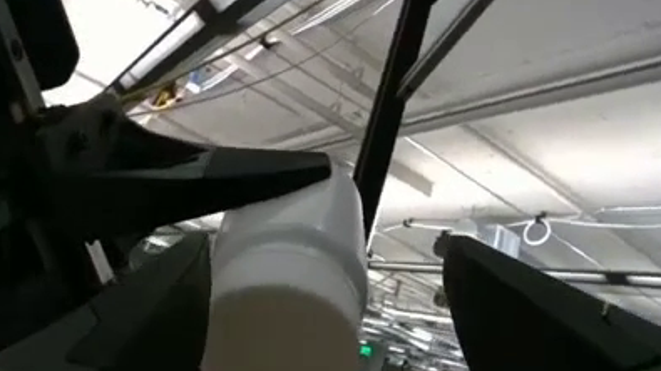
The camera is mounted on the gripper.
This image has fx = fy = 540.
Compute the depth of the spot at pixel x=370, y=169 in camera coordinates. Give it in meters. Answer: 0.694m.
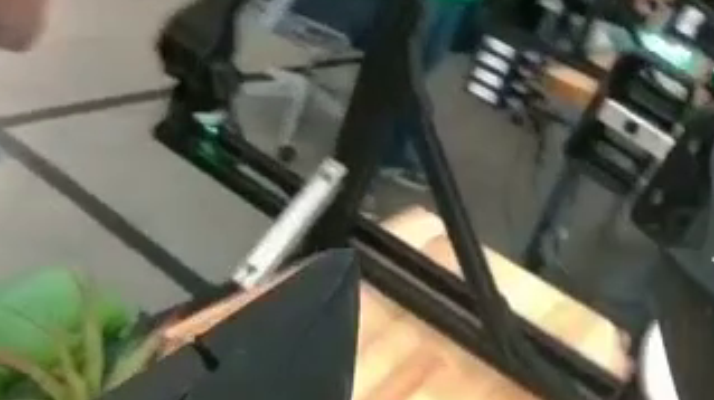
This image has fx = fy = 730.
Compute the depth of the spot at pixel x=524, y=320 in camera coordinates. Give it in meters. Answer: 0.760m.
